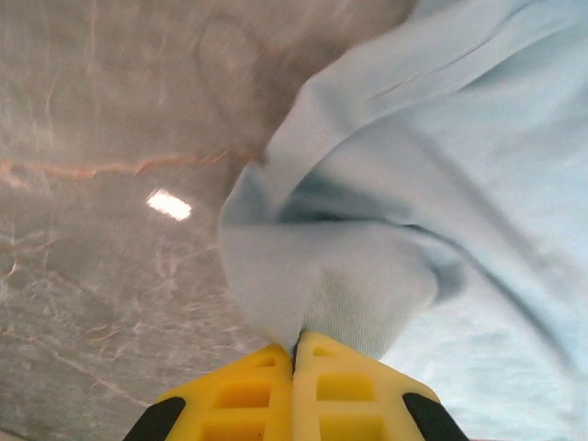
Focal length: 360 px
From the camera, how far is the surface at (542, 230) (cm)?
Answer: ~12.7 centimeters.
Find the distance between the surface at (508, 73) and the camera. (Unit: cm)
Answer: ~11.1 centimeters.
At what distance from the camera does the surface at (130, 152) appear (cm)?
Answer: ~12.2 centimeters.
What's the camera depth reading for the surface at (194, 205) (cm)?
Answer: ~12.9 centimeters.
